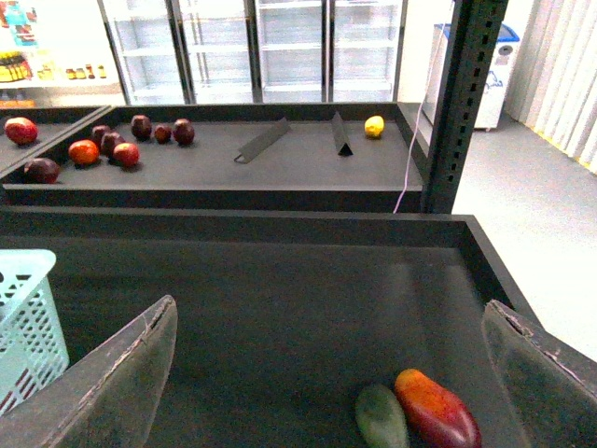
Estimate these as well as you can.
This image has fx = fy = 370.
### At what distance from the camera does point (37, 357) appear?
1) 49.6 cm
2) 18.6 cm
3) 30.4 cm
1) 49.6 cm

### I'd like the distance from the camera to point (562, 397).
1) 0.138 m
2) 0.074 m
2) 0.074 m

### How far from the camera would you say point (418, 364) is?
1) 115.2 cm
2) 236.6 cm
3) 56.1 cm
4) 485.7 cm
3) 56.1 cm

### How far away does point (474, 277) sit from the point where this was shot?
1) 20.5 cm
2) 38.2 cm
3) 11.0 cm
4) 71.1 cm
4) 71.1 cm

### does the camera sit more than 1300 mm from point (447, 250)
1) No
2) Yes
1) No

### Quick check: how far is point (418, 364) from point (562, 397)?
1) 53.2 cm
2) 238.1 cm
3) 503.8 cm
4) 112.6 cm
1) 53.2 cm

